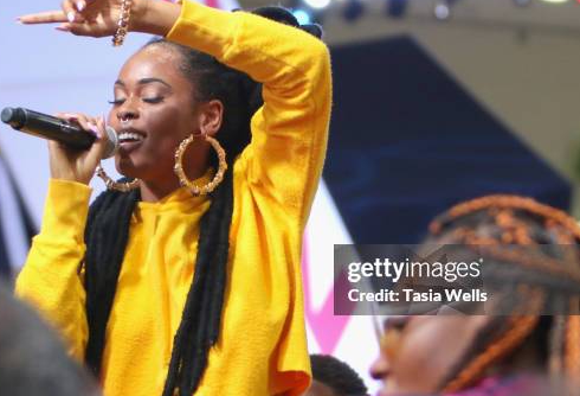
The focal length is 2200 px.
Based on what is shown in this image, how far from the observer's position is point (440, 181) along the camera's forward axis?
1543cm

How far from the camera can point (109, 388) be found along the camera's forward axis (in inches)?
159

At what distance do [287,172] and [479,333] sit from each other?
61.1 inches

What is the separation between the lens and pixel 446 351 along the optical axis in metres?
2.69

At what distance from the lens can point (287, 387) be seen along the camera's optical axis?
416cm

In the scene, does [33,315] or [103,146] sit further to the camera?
[103,146]

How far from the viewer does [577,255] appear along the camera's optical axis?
110 inches

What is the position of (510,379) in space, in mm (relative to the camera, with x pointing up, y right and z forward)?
(-211, 256, 2561)

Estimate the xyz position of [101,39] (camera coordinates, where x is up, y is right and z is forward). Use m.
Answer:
(0.48, -0.57, 6.63)

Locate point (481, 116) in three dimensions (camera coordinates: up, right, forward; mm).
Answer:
(580, 1367, 15777)

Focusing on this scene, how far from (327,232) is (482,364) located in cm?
381

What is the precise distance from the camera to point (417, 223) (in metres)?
15.3

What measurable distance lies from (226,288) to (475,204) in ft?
3.95

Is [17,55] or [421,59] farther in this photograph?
[421,59]

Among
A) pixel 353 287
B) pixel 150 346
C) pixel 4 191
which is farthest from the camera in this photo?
pixel 4 191

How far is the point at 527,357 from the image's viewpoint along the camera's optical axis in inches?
106

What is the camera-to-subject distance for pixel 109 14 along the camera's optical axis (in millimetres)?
3941

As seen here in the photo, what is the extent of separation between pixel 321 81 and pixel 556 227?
1.30 metres

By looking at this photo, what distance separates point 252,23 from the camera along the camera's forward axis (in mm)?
4049

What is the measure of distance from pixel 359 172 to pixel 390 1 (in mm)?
1391

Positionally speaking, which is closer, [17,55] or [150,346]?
[150,346]

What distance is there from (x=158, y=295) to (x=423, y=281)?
3.05 ft

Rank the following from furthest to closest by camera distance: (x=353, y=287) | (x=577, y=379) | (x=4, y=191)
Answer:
(x=4, y=191), (x=353, y=287), (x=577, y=379)
